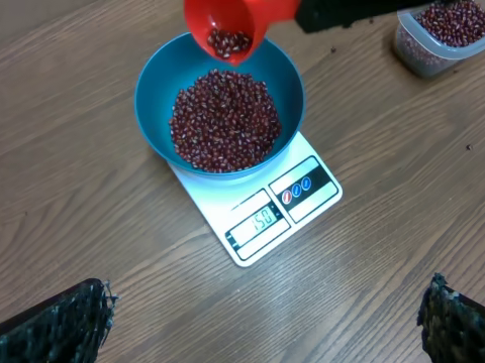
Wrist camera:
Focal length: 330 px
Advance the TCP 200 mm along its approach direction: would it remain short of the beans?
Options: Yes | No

Yes

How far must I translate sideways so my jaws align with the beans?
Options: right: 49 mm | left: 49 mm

left: 49 mm

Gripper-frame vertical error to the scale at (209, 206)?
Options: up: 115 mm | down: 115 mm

down: 115 mm

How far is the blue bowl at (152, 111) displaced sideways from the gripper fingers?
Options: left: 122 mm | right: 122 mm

left: 122 mm

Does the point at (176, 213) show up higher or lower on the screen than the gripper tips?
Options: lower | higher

higher

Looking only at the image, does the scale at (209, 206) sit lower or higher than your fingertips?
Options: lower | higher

higher

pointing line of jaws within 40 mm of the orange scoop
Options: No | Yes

No

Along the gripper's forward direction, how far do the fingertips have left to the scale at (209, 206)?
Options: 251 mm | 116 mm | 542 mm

251 mm

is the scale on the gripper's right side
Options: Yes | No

No

